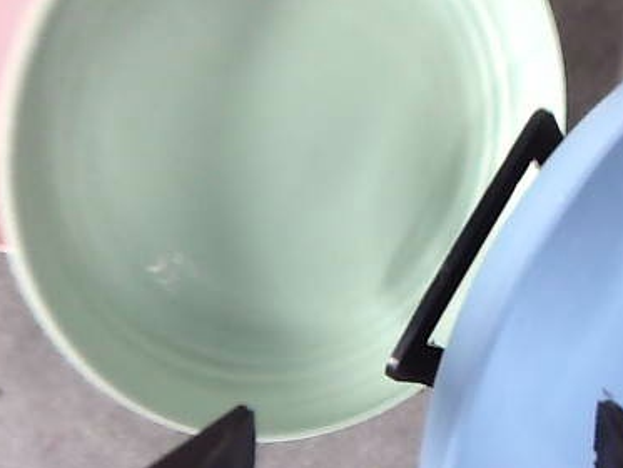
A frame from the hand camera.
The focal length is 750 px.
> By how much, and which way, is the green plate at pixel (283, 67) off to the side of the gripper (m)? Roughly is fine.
Left by 0.05 meters
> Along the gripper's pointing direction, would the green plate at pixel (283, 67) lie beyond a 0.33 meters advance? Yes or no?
No
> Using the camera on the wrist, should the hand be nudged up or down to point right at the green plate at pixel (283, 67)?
Up
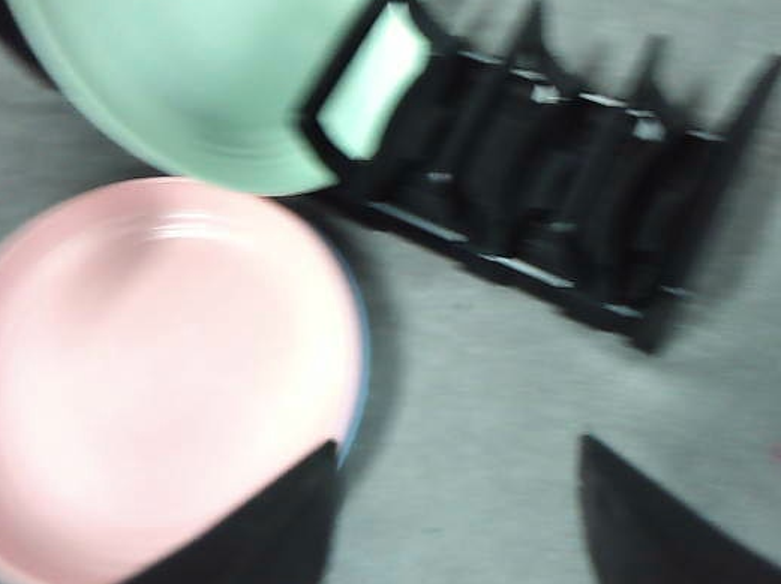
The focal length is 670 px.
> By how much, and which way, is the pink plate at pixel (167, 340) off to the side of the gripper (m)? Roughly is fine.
Left by 0.15 meters
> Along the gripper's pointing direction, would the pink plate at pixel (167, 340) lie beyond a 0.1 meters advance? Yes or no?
Yes
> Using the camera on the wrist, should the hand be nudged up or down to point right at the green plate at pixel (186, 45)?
Up
